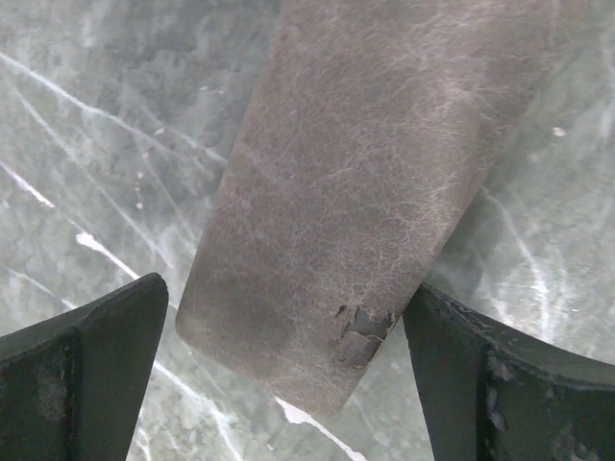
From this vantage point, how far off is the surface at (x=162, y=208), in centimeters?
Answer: About 17.2 cm from the camera.
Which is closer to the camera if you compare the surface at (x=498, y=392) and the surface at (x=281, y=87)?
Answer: The surface at (x=498, y=392), by the look of it.
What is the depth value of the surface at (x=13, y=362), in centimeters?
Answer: The surface at (x=13, y=362) sits about 7.0 cm away.
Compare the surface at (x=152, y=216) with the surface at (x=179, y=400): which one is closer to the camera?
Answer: The surface at (x=152, y=216) is nearer.
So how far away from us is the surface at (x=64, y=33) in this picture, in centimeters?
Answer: Depth: 16.0 cm.
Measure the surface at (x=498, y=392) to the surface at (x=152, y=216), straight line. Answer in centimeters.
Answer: Somewhere around 14.4 cm.
